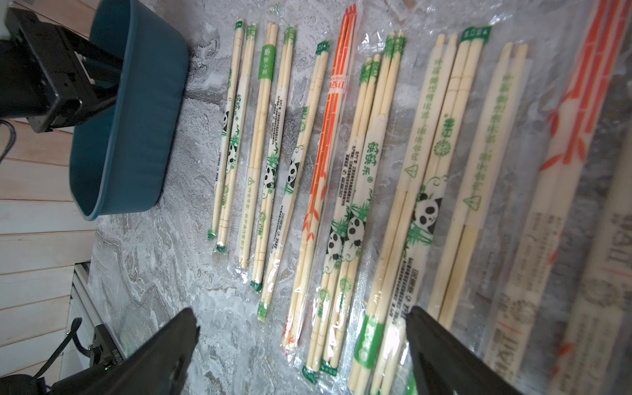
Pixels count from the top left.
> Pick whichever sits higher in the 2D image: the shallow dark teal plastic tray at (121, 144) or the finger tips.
In the 2D image, the shallow dark teal plastic tray at (121, 144) appears higher than the finger tips.
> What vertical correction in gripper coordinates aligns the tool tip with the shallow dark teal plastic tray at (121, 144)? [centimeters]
It's 2.8 cm up in the gripper's frame.
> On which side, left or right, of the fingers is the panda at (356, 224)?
Easy: right.
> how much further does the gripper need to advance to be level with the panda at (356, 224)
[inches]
2.2 in in the pointing direction.
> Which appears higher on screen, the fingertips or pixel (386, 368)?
In the image, the fingertips appear higher than pixel (386, 368).
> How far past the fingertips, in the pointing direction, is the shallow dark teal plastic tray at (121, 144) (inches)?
Close to 6.5 in.
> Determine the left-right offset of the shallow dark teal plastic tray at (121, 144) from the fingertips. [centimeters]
Just about 19.5 cm to the left.
